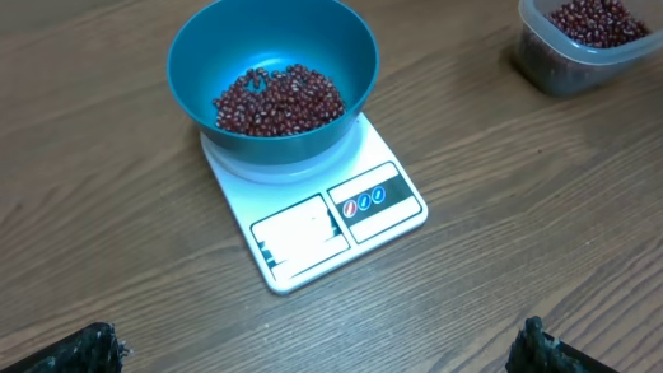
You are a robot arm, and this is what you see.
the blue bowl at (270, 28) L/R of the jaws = left
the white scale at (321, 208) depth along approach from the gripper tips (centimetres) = 24.6
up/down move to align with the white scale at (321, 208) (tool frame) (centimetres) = 8.9 down
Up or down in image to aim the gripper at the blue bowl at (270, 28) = up
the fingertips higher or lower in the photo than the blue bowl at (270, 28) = lower
